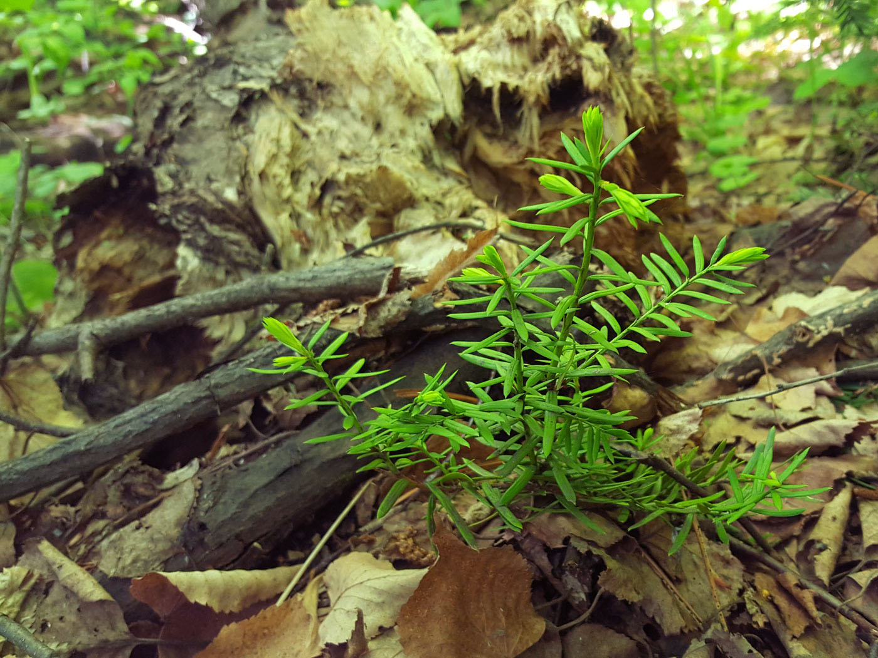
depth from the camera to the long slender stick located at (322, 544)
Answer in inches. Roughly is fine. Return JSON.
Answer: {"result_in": 10}
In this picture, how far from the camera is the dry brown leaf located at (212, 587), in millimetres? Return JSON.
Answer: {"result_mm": 232}
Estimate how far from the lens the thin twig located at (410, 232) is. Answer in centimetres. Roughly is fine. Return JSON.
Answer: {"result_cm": 31}
